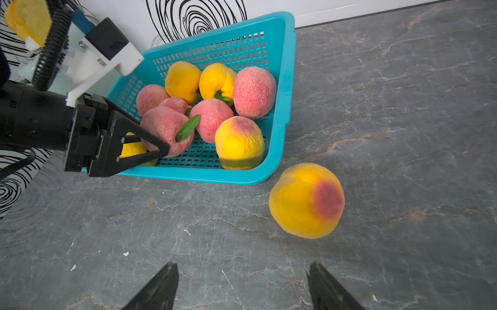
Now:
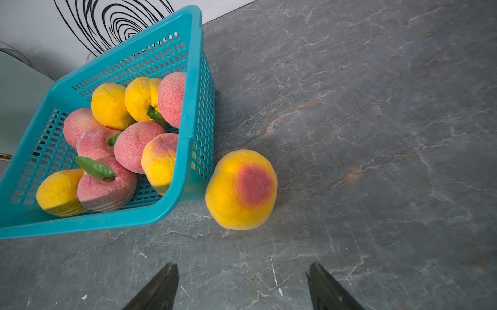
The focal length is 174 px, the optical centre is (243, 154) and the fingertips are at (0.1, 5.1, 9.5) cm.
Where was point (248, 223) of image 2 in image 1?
[314, 233]
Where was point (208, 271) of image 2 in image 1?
[251, 265]
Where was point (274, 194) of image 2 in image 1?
[341, 213]
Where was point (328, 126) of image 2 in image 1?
[394, 162]
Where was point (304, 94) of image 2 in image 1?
[372, 125]
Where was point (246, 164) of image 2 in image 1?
[323, 178]
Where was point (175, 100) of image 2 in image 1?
[254, 90]
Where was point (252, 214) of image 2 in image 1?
[322, 225]
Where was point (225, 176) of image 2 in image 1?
[302, 184]
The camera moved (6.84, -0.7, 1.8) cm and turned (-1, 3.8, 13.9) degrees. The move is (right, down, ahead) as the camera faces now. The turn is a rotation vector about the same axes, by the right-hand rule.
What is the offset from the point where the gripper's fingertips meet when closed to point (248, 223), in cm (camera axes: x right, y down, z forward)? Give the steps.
Same point in image 1: (314, 233)
Lens distortion: small
Without the rotation = (314, 233) rotated by (1, -3.8, -13.9) degrees = (316, 210)
Shift in x = 316 - 248 = 68 px
Pixels from centre = 316 - 243 = 73 px
Depth = (focal length * move right - pixels from centre * move ahead) / shift = (174 * 6.84 - 73 * 1.8) / 68 = (1190.16 - 131.4) / 68 = 1058.76 / 68 = 15.6 cm
Right of the camera: about 0.4 cm
Down from the camera: about 5.8 cm
From the fingertips = (right, down, depth) - fingertips = (0.4, 5.8, 15.6) - (0.1, 5.1, 9.5) = (0.3, 0.7, 6.1) cm
Between the fingers? no
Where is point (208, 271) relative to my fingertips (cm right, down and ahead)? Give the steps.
Same point in image 1: (251, 265)
Lens distortion: small
Without the rotation = (251, 265) rotated by (1, -3.8, -13.9) degrees = (265, 256)
Shift in x = 265 - 208 = 57 px
Pixels from centre = 265 - 243 = 22 px
Depth = (focal length * move right - pixels from centre * move ahead) / shift = (174 * 6.84 - 22 * 1.8) / 57 = (1190.16 - 39.6) / 57 = 1150.56 / 57 = 20.2 cm
Right of the camera: about -4.1 cm
Down from the camera: about 12.7 cm
From the fingertips = (right, down, depth) - fingertips = (-4.1, 12.7, 20.2) - (0.1, 5.1, 9.5) = (-4.2, 7.6, 10.7) cm
Between the fingers? no
